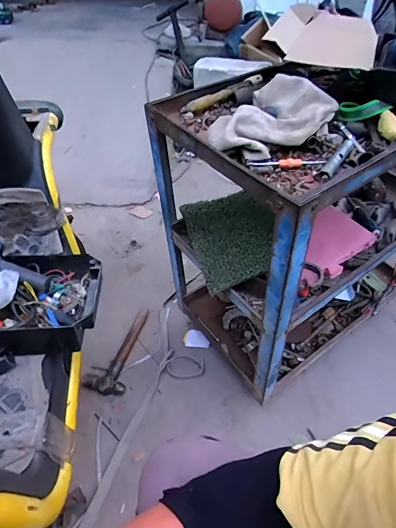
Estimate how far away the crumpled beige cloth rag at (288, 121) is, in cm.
59.6
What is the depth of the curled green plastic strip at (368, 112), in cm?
64.8
